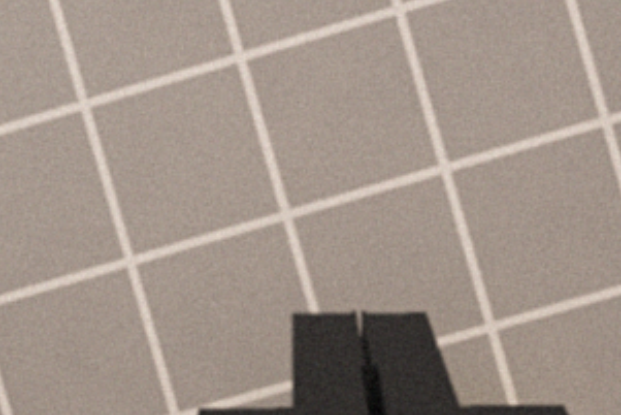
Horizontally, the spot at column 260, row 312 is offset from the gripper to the left.
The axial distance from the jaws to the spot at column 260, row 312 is nine centimetres.
